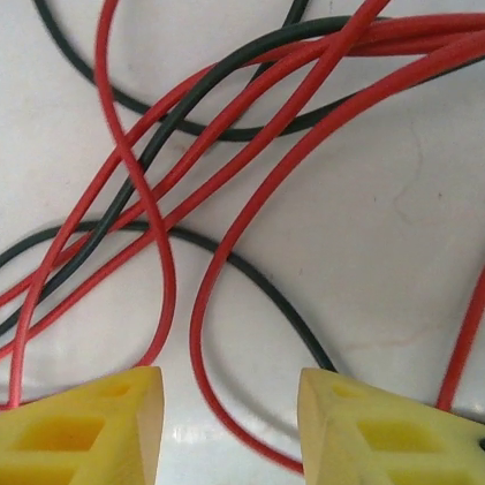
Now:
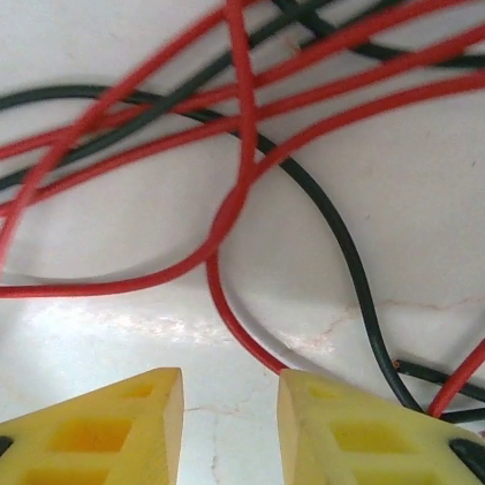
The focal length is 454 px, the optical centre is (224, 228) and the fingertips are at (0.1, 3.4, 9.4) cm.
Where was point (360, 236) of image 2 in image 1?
[296, 294]
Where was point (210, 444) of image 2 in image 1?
out of view
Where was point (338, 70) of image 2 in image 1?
[223, 159]
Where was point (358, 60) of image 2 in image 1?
[233, 146]
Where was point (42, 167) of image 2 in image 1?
[30, 298]
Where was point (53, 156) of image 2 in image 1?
[36, 288]
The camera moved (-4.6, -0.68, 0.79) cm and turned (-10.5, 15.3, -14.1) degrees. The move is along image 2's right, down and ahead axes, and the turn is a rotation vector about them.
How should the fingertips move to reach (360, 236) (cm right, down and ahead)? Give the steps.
Match in image 1: (296, 294)
Lens distortion: small
Corrected for the turn = (296, 294) rotated by (10.5, -15.3, 14.1) degrees = (167, 211)
Parallax in x = 167 − 360 = -193 px
Pixels from centre = 167 − 224 = -57 px
Depth = (focal length × move right − pixels from centre × move ahead) / parallax = (454 × (-4.6) − (-57) × 0.79) / (-193) = (-2088.4 − (-45.03)) / (-193) = -2043.37 / (-193) = 10.6 cm
Right of the camera = (x − centre x) × depth / focal length = (360 − 224) × 10.6 / 454 = 3.2 cm
Down from the camera = (y − centre y) × depth / focal length = (236 − 228) × 10.6 / 454 = 0.2 cm
Offset = (right, down, depth) − fingertips = (3.2, 0.2, 10.6) − (0.1, 3.4, 9.4) = (3.1, -3.2, 1.2) cm
Would closing now pinch that exact spot? no
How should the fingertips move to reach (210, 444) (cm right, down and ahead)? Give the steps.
Match in image 1: out of view, so can't triangulate
Depth ≈ 13.1 cm
Right of the camera = (x − centre x) × depth / focal length = (210 − 224) × 13.1 / 454 = -0.4 cm
Down from the camera = (y − centre y) × depth / focal length = (444 − 228) × 13.1 / 454 = 6.2 cm
Offset = (right, down, depth) − fingertips = (-0.4, 6.2, 13.1) − (0.1, 3.4, 9.4) = (-0.5, 2.8, 3.7) cm
Would closing now pinch that exact spot? no
